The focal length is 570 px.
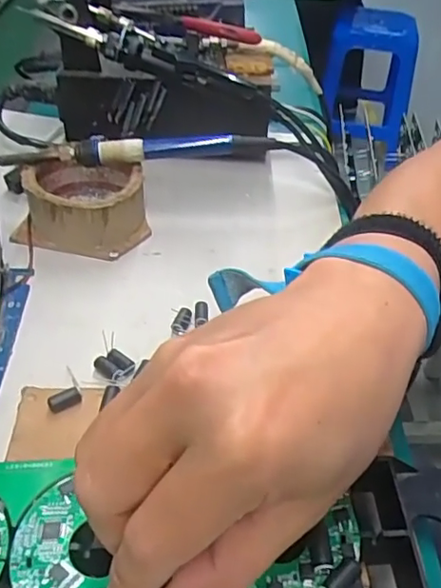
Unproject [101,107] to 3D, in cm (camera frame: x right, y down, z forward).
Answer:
(-9.9, -15.6, 49.3)

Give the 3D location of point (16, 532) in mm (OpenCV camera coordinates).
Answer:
(-82, 96, 232)

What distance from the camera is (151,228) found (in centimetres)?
44.8

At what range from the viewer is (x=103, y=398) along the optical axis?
324mm

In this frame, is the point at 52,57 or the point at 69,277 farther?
the point at 52,57

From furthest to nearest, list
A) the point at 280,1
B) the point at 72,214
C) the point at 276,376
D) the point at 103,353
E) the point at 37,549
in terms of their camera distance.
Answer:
1. the point at 280,1
2. the point at 72,214
3. the point at 103,353
4. the point at 37,549
5. the point at 276,376

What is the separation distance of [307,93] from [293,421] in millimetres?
472

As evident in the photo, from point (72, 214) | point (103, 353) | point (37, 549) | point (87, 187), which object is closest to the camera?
point (37, 549)

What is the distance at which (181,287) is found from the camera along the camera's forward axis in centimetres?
39.8

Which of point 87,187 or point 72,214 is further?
point 87,187

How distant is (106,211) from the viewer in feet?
1.322

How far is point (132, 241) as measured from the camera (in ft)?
1.412

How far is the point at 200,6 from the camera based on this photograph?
579 mm

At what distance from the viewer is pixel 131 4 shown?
0.585 metres

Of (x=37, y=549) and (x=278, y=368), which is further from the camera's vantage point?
(x=37, y=549)

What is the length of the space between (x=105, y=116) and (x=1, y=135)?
9.3 centimetres

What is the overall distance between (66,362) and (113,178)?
180 millimetres

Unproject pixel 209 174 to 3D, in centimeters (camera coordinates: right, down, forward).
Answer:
(-0.9, -10.3, 50.6)

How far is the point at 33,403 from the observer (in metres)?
0.321

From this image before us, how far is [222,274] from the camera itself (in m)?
0.255

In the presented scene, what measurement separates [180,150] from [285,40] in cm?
57.2

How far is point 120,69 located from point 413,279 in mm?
335

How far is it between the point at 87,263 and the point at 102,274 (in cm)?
1.7
